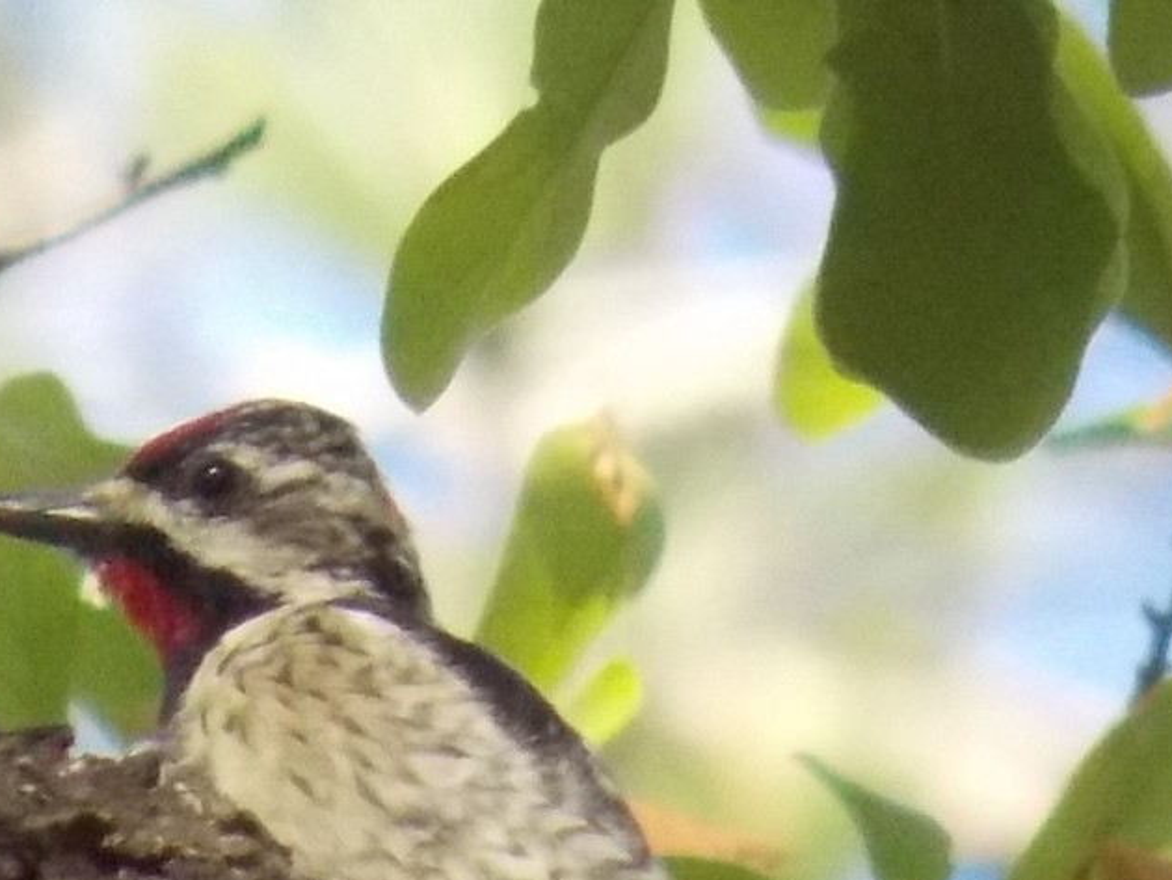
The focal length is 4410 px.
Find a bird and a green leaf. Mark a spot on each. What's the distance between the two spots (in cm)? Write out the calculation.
Bird: at (399, 748), depth ≈ 52.1 cm
Green leaf: at (28, 579), depth ≈ 51.0 cm
Offset in the image plane ≈ 4.7 cm
Depth offset = 52.1 - 51.0 = 1.1 cm
Total distance = √(offset in the image plane² + depth offset²) = √(4.7² + 1.1²) = 4.8 cm
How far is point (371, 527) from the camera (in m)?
0.628
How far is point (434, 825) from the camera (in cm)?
51.2
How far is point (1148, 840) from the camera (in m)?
0.502
